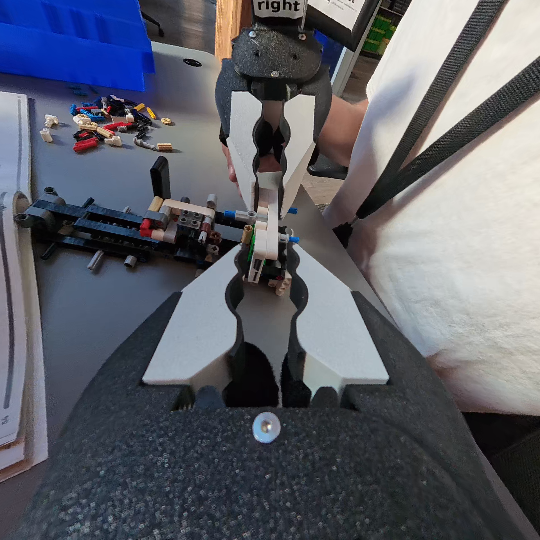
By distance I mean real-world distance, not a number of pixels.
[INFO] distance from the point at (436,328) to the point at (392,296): 0.048 meters
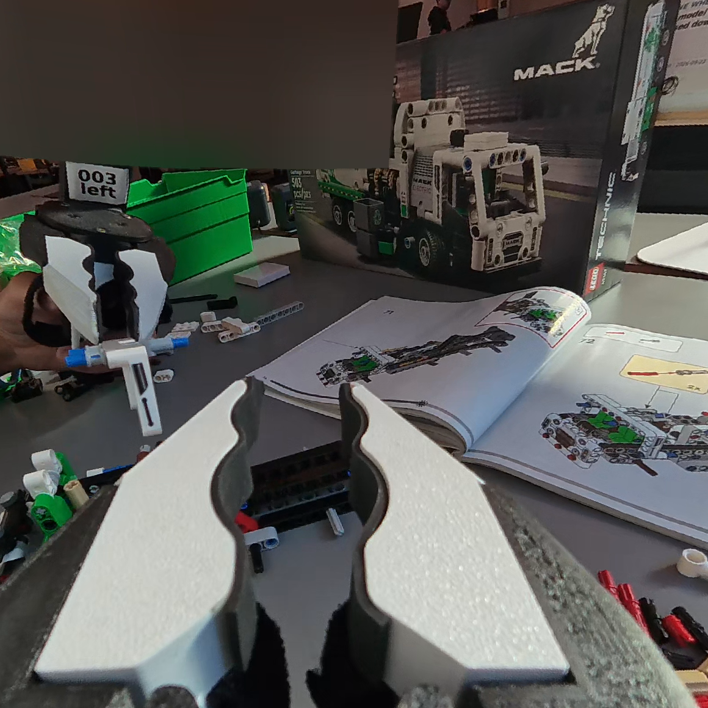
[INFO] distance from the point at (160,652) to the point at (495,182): 0.429 meters
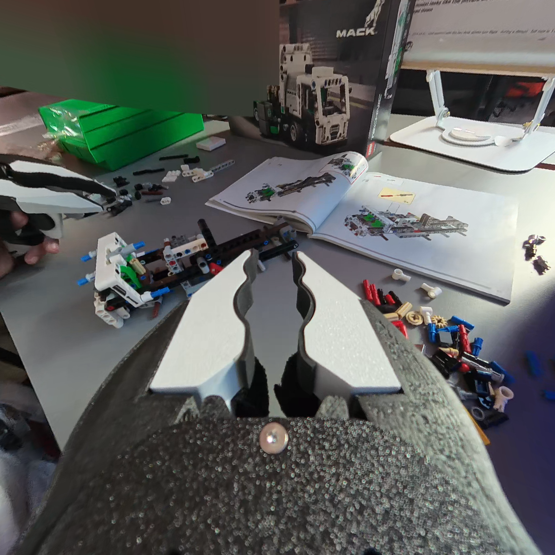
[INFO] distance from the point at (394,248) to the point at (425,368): 0.214 meters
